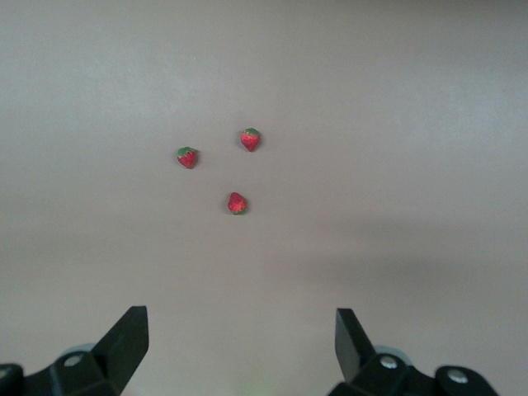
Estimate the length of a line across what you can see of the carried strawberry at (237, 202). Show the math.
Real size ≈ 3.6 cm
Opposite edges: (237, 193), (237, 214)
Size in pixels = 214 - 193 = 21 px
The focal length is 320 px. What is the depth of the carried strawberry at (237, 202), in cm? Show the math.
Depth = focal length × real size / size in pixels = 320 × 3.6 / 21 = 54.9 cm
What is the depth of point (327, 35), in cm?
52.6
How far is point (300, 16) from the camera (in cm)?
52.1
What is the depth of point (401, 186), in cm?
57.2
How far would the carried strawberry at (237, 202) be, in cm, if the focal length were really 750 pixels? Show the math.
Depth = focal length × real size / size in pixels = 750 × 3.6 / 21 = 128.6 cm
